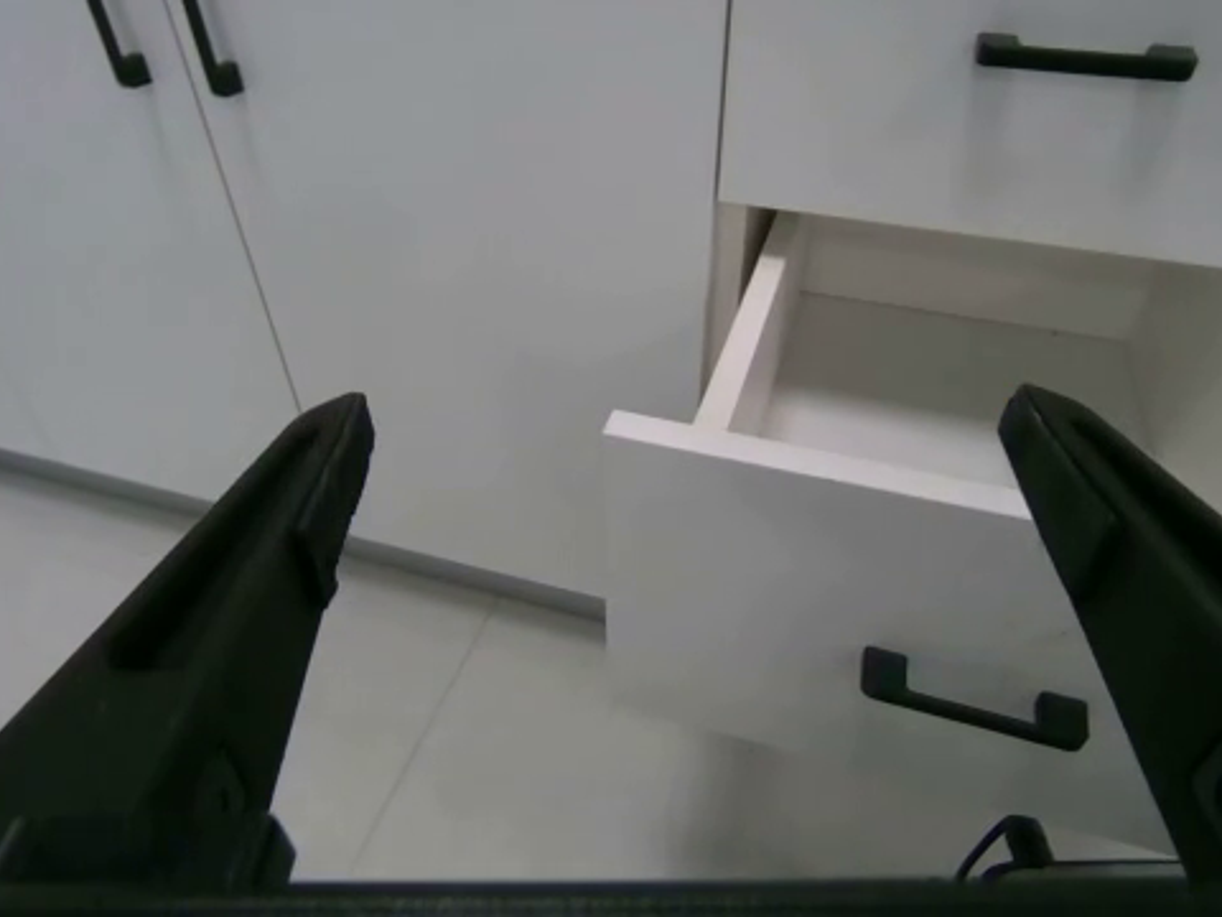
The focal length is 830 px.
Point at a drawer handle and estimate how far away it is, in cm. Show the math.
Location: (1164, 64)
Edge pixels: (976, 50), (1194, 65)
Size in pixels = √((1194 - 976)² + (65 - 50)²) = 219 px
Actual size ≈ 10.2 cm
Depth = focal length · actual size / size in pixels = 830 · 10.2 / 219 = 38.7 cm
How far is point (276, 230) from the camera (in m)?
0.647
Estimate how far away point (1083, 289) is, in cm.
68.9
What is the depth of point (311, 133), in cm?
58.3
